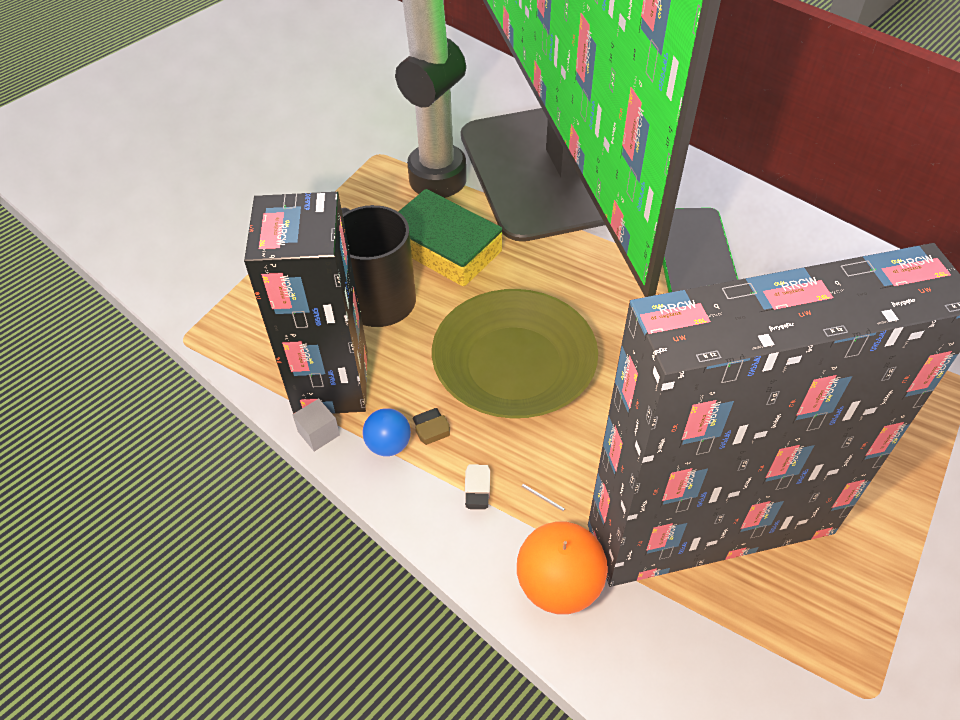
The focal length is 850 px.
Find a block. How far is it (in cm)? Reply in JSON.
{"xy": [316, 424], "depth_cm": 75.6}
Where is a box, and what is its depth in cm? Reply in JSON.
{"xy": [765, 406], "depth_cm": 51.8}
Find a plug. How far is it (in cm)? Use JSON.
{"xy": [431, 426], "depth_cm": 77.4}
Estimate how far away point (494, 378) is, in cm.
81.6
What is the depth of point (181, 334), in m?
0.860
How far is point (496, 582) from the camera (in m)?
0.692
